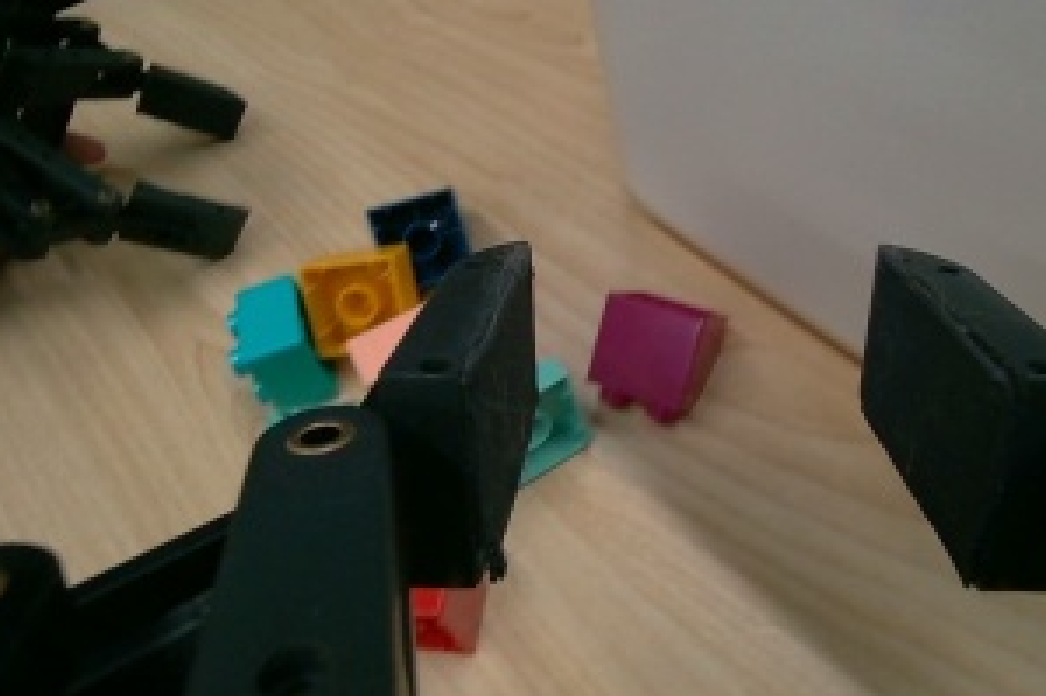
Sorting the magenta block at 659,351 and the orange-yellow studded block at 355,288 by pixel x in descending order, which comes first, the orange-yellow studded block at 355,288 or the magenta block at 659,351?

the magenta block

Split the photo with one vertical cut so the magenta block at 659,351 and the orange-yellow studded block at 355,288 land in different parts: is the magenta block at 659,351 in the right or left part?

right

